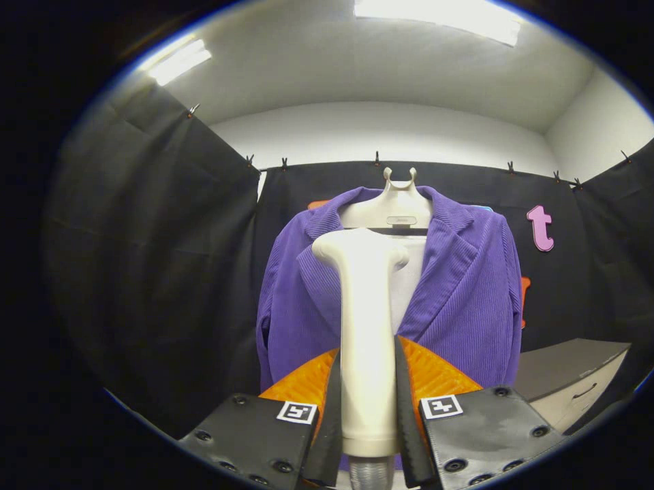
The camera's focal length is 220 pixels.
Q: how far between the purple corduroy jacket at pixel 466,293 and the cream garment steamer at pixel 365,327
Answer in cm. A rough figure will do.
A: I'd say 20 centimeters.
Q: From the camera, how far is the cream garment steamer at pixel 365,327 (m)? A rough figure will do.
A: 0.12 meters.
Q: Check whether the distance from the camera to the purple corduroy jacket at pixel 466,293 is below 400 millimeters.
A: yes
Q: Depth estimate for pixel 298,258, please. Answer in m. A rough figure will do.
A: I'd estimate 0.32 meters.
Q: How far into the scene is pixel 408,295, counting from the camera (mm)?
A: Somewhere near 273 millimeters.
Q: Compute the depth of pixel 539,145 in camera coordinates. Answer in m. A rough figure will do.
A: 1.20 meters.
